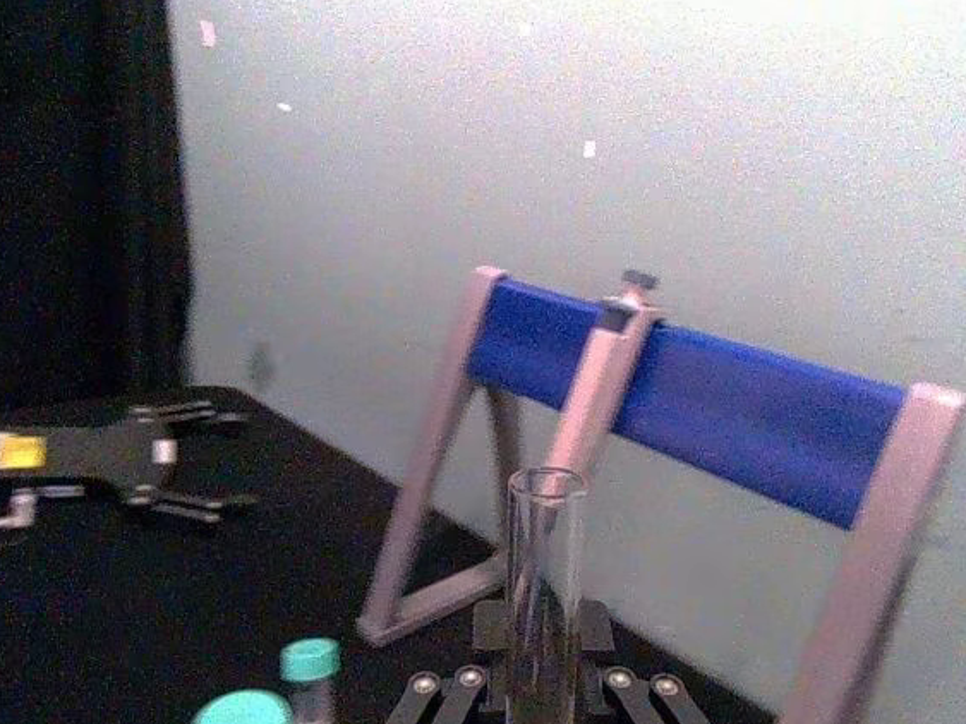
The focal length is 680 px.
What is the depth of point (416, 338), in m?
0.680
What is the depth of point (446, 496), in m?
0.685
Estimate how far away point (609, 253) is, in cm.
51.4
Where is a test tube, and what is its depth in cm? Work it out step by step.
Position in the image: (544, 697)
Opposite edges: (508, 611), (576, 612)
Size in the image = √((576 - 508)² + (612 - 611)²) = 68 px
Actual size ≈ 1.4 cm
Distance from the camera = focal length · actual size / size in the image = 680 · 1.4 / 68 = 14.0 cm
